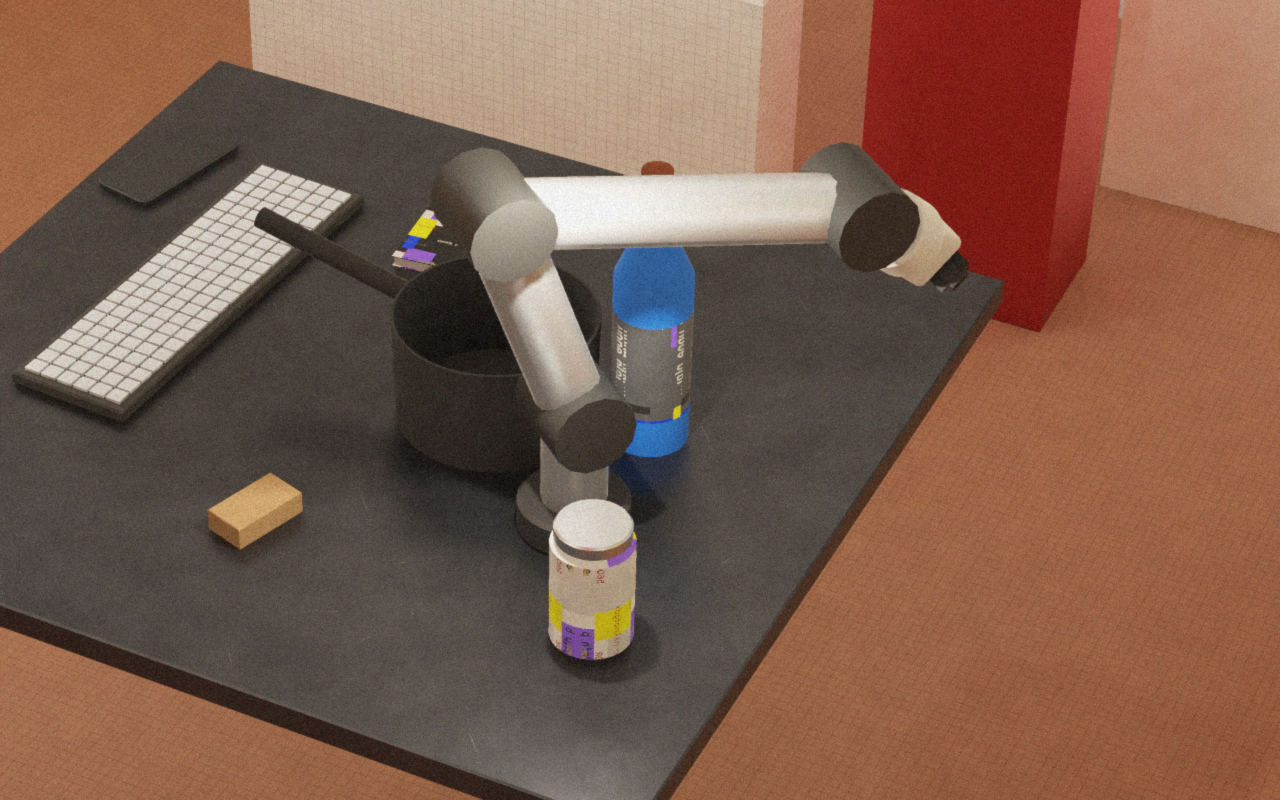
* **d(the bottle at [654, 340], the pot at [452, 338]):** 1 ft
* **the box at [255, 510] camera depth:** 10 ft
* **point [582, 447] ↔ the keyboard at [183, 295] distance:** 2 ft
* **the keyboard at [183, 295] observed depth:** 10 ft
